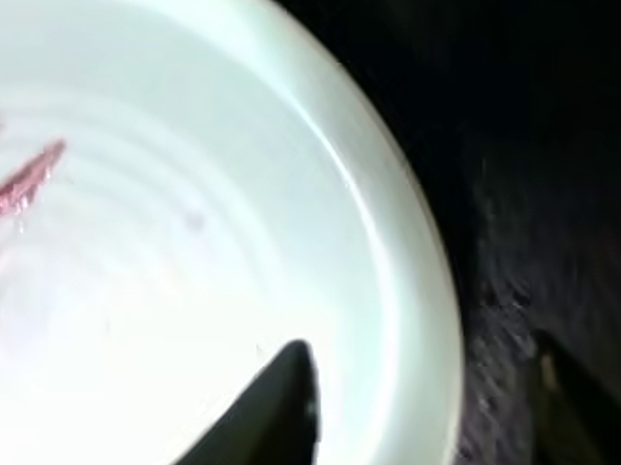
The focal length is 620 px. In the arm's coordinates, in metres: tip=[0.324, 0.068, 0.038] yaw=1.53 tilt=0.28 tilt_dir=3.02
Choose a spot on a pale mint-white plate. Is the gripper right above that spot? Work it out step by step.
Pale mint-white plate: pixel (21, 27)
Spot straight below the gripper: (398, 295)
Error right in the picture ≈ -0.077 m
Error up in the picture ≈ 0.056 m
Picture right, in the arm's axes = (cos(yaw), sin(yaw)) = (cos(1.53), sin(1.53)) = (0.041, 0.999)
Picture up, in the arm's axes = (-sin(yaw), cos(yaw)) = (-0.999, 0.041)
Move = error right × picture right + error up × picture up = -0.077 × (0.041, 0.999) + 0.056 × (-0.999, 0.041) = (-0.059, -0.075) m
Target = tip + move = (0.324, 0.068) + (-0.059, -0.075) = (0.265, -0.007) m
Length of the move = √((-0.059)² + (-0.075)²) = 0.095 m
Lined up (within 0.02 m)? 0.095 ≥ 0.02, so no
